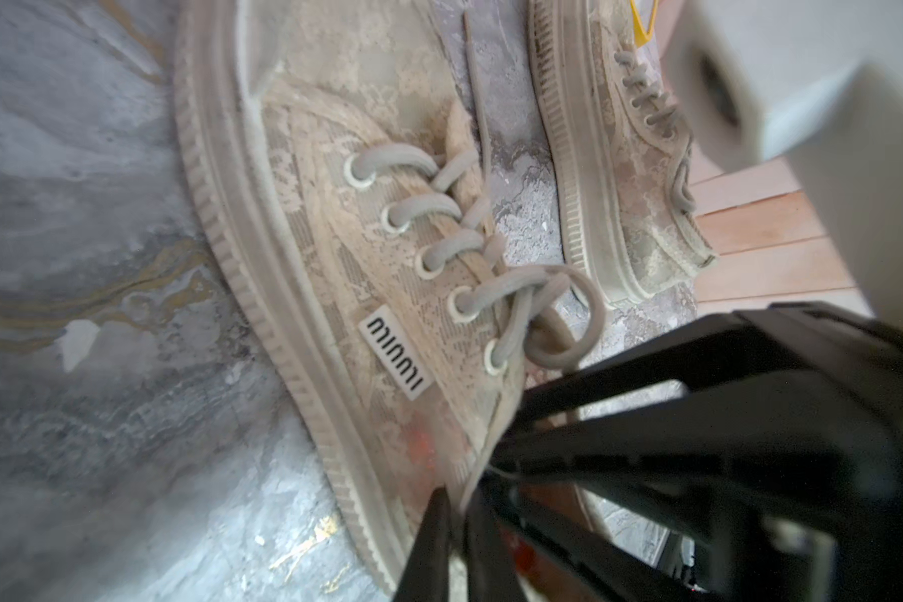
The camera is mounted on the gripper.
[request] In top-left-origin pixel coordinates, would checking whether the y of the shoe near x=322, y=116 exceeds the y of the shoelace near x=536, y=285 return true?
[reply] no
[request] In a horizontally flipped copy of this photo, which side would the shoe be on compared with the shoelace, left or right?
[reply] right
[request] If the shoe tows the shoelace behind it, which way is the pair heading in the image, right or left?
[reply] left
